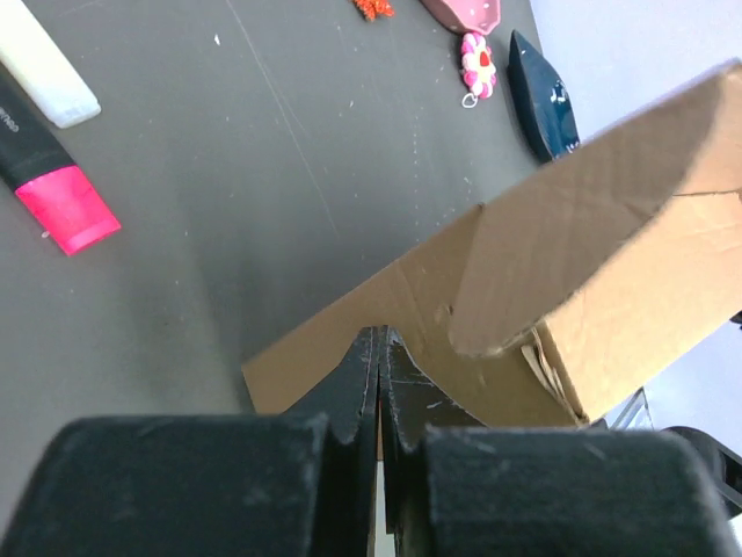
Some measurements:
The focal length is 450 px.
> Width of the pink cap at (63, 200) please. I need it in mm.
25 millimeters
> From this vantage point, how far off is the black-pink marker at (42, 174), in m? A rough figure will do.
0.19 meters
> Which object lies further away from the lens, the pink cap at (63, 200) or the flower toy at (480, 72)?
the flower toy
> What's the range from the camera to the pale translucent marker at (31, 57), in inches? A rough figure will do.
8 inches
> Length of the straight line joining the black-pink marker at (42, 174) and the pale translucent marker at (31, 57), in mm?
55 millimeters
